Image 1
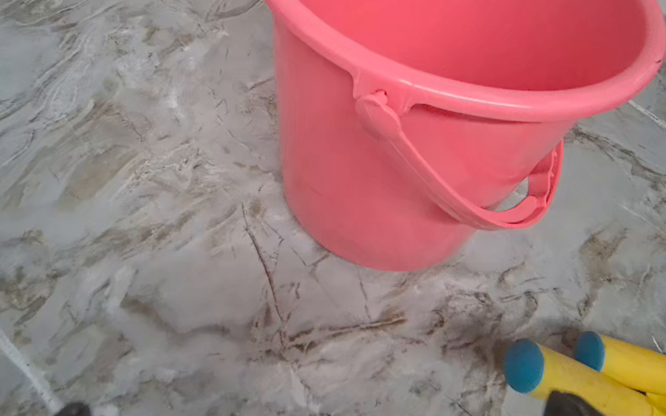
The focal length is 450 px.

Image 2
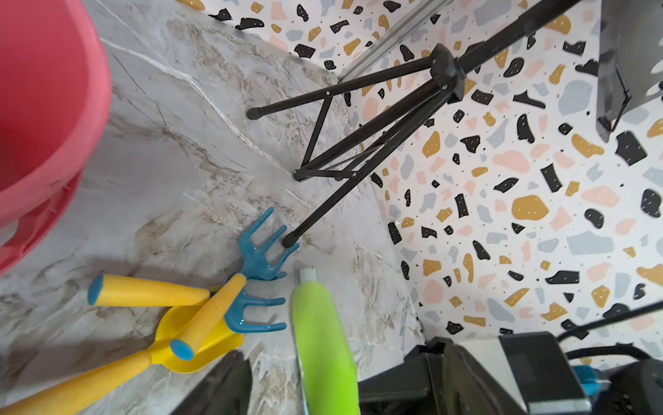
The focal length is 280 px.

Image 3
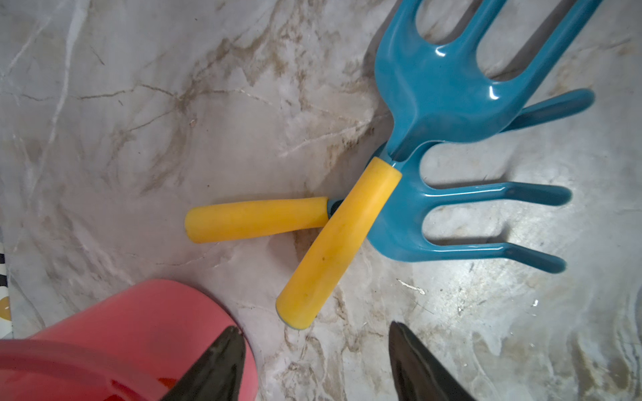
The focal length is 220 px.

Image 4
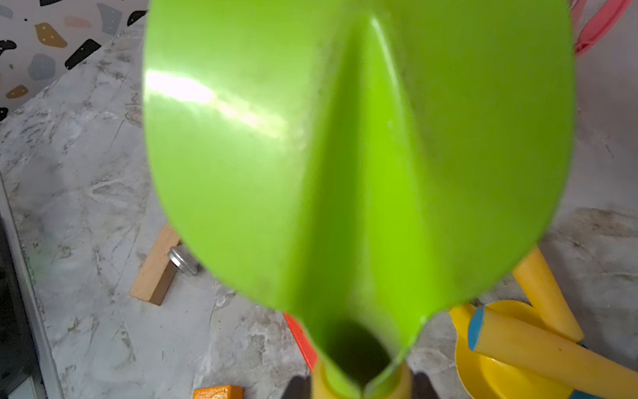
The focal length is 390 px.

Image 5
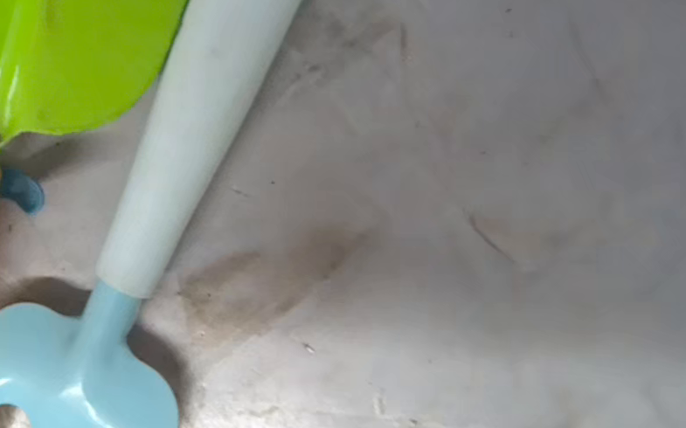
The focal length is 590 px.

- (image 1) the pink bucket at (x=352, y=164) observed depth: 228mm
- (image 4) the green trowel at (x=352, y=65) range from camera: 50mm
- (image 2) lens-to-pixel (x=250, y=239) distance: 401mm
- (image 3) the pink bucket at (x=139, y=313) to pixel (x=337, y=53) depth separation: 36mm
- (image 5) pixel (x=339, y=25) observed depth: 160mm
